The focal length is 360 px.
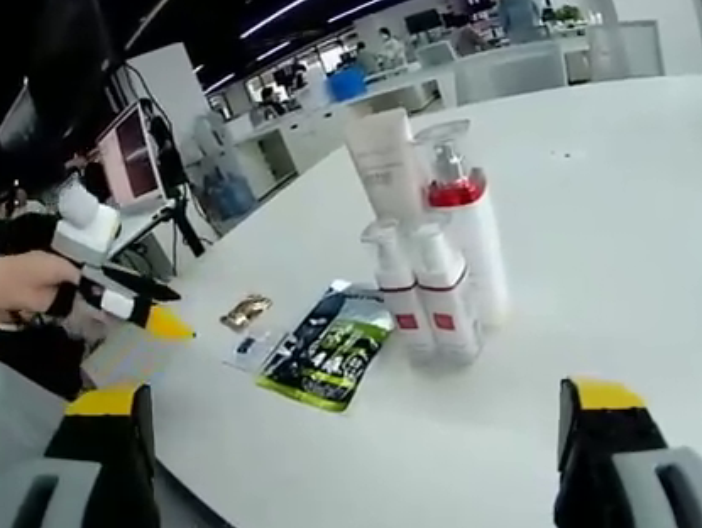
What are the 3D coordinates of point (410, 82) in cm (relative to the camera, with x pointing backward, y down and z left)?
(-237.6, -134.7, -44.3)

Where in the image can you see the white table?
(696, 264)

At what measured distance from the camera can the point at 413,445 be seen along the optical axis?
217 millimetres

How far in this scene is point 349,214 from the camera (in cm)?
60.3

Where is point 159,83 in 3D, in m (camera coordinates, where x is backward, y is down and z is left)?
(-3.584, -2.203, 2.431)

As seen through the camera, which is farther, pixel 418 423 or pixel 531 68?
pixel 531 68

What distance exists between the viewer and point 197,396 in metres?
0.34

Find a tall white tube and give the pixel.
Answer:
(384,171)

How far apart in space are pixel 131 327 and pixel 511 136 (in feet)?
2.71

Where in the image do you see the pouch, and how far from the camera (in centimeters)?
(329, 346), 33.4 centimeters

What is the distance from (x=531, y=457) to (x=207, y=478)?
0.811ft

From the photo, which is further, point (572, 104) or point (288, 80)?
point (288, 80)

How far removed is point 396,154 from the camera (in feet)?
0.77

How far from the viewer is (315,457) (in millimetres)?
236

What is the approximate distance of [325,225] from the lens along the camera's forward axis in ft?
1.98

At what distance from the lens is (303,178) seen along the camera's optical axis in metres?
0.95

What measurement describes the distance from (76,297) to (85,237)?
0.220 feet

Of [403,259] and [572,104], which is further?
[572,104]

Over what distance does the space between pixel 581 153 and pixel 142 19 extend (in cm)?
440.2

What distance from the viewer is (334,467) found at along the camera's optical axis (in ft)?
0.73

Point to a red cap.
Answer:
(455,193)
